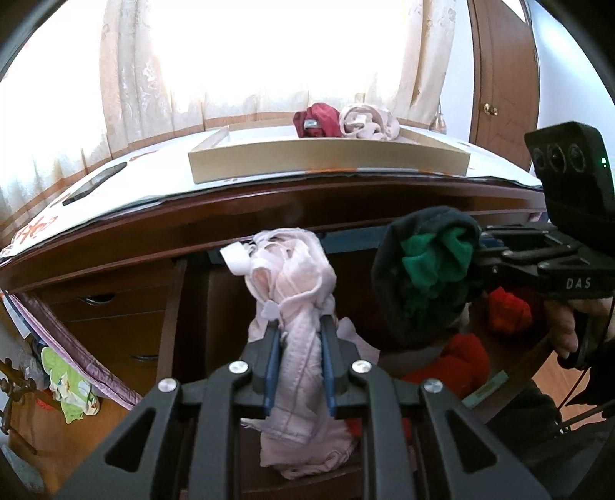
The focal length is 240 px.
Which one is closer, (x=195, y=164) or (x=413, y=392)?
(x=413, y=392)

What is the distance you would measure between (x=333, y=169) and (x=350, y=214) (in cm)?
4.5

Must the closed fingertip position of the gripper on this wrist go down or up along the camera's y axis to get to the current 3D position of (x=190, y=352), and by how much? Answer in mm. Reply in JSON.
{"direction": "down", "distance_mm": 41}

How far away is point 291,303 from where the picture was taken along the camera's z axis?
110 mm

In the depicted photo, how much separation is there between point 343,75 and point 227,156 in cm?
63.8

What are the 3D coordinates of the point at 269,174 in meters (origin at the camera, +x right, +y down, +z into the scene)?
(-0.028, -0.074, 0.189)

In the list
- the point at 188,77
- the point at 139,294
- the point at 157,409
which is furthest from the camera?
the point at 188,77

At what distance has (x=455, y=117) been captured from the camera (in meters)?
0.718

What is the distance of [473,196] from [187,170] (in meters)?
0.341

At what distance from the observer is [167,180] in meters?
0.203

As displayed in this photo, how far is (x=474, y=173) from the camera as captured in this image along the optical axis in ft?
0.738

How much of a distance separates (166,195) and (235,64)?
586 millimetres

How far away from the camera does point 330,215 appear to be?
0.679 feet

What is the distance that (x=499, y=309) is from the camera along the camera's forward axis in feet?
0.693

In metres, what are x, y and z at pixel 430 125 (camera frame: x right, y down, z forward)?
(0.504, -0.536, 0.708)

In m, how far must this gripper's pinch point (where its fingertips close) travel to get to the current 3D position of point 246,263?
0.046

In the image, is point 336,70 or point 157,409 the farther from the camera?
point 336,70

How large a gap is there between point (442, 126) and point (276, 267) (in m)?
0.989

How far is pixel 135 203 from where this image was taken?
0.512ft

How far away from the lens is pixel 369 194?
197mm

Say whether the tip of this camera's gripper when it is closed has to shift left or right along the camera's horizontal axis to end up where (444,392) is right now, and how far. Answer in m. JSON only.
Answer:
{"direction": "right", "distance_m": 0.048}

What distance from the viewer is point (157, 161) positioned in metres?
0.297

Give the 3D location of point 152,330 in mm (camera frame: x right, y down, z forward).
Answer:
(-221, 102, 287)

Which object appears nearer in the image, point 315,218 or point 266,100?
point 315,218

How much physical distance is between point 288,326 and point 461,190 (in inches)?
9.69

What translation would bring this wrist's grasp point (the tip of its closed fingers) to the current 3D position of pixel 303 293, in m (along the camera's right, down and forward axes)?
(0.001, -0.020, -0.019)

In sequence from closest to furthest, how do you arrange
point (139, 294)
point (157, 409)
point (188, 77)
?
1. point (157, 409)
2. point (139, 294)
3. point (188, 77)
